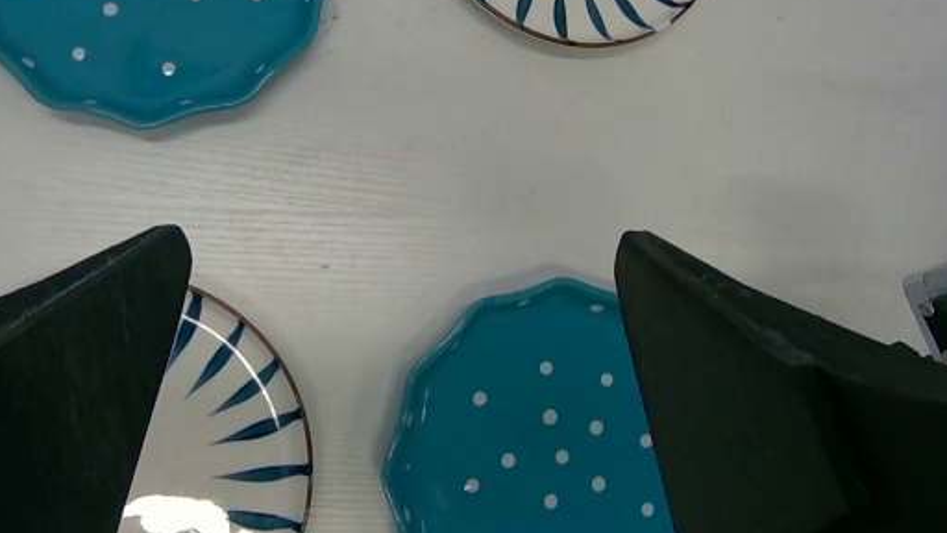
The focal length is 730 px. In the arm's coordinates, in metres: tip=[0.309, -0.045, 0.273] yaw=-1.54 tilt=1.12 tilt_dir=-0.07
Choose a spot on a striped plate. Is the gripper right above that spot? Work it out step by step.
Striped plate: pixel (217, 509)
Going straight down, the gripper lands at: (316, 296)
Error right in the image ~ -0.045 m
Error up in the image ~ -0.106 m
Image right, in the arm's axes = (cos(yaw), sin(yaw)) = (cos(-1.54), sin(-1.54)) = (0.031, -1.000)
Image up, in the arm's axes = (-sin(yaw), cos(yaw)) = (1.000, 0.031)
Move = error right * image right + error up * image up = -0.045 * (0.031, -1.000) + (-0.106) * (1.000, 0.031) = (-0.107, 0.042) m
Goal = tip + move = (0.309, -0.045) + (-0.107, 0.042) = (0.202, -0.003) m
Distance to move = sqrt((-0.107)**2 + 0.042**2) = 0.115 m
Lined up (within 0.02 m)? 0.115 >= 0.02, so no
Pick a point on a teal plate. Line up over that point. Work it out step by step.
Teal plate: pixel (520, 474)
Going straight down, the gripper lands at: (316, 296)
Error right in the image ~ 0.113 m
Error up in the image ~ -0.094 m
Image right, in the arm's axes = (cos(yaw), sin(yaw)) = (cos(-1.54), sin(-1.54)) = (0.031, -1.000)
Image up, in the arm's axes = (-sin(yaw), cos(yaw)) = (1.000, 0.031)
Move = error right * image right + error up * image up = 0.113 * (0.031, -1.000) + (-0.094) * (1.000, 0.031) = (-0.090, -0.116) m
Goal = tip + move = (0.309, -0.045) + (-0.090, -0.116) = (0.219, -0.161) m
Distance to move = sqrt((-0.090)**2 + (-0.116)**2) = 0.147 m
Lined up already (within 0.02 m)? 0.147 >= 0.02, so no
